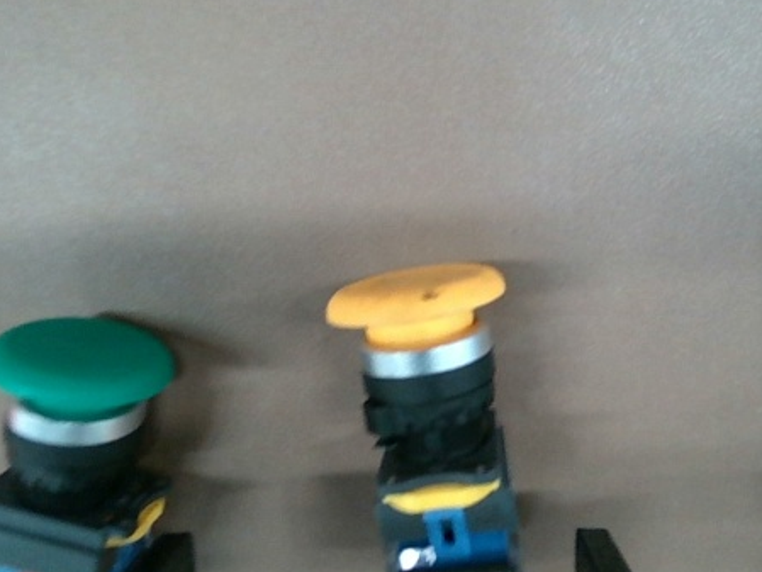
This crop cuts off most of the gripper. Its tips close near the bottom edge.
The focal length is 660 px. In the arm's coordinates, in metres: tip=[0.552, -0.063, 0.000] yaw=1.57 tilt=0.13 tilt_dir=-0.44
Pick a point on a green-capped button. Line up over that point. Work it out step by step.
Green-capped button: pixel (68, 367)
Spot straight below the gripper: (388, 546)
Error right in the image ≈ -0.068 m
Error up in the image ≈ 0.051 m
Image right, in the arm's axes = (cos(yaw), sin(yaw)) = (cos(1.57), sin(1.57)) = (0.001, 1.000)
Image up, in the arm's axes = (-sin(yaw), cos(yaw)) = (-1.000, 0.001)
Move = error right × image right + error up × image up = -0.068 × (0.001, 1.000) + 0.051 × (-1.000, 0.001) = (-0.051, -0.068) m
Goal = tip + move = (0.552, -0.063) + (-0.051, -0.068) = (0.501, -0.131) m
Length of the move = √((-0.051)² + (-0.068)²) = 0.085 m
Lined up before moving (within 0.02 m)? 0.085 ≥ 0.02, so no
